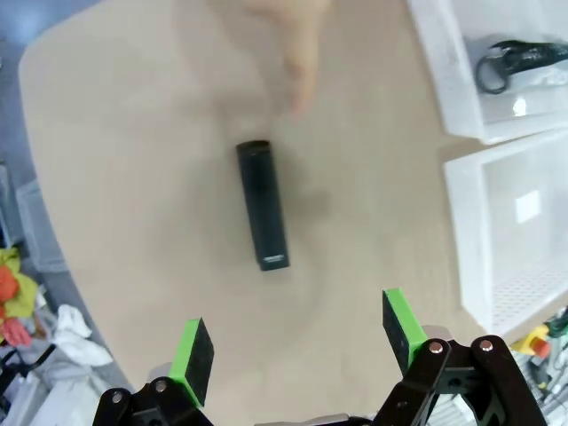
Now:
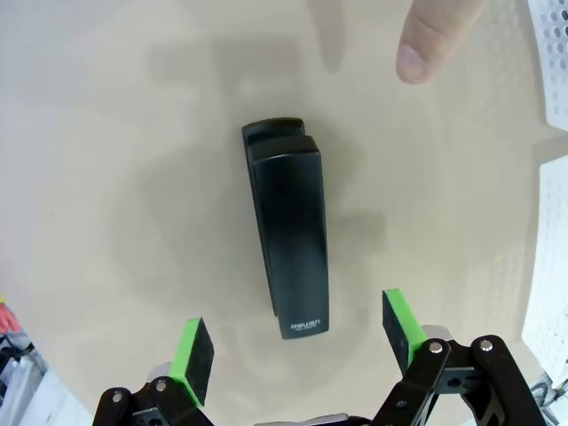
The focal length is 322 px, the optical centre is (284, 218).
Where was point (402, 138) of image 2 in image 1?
[332, 150]
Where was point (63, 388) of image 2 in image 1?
[69, 403]
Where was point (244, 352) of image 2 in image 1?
[238, 295]
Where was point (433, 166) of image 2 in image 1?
[355, 166]
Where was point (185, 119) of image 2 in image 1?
[206, 141]
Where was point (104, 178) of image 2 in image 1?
[155, 174]
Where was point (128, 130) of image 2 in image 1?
[172, 146]
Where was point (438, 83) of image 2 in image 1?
[355, 115]
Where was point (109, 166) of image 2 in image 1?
[159, 167]
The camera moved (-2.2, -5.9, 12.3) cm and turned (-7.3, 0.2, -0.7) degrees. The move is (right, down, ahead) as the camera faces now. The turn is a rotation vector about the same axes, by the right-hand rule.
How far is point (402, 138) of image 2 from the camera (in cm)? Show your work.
In image 1: (332, 150)
Lens distortion: too large to triangulate
Depth ≈ 17.9 cm
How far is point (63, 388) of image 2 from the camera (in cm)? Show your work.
In image 1: (69, 403)
Lens distortion: too large to triangulate
Depth ≈ 107.8 cm
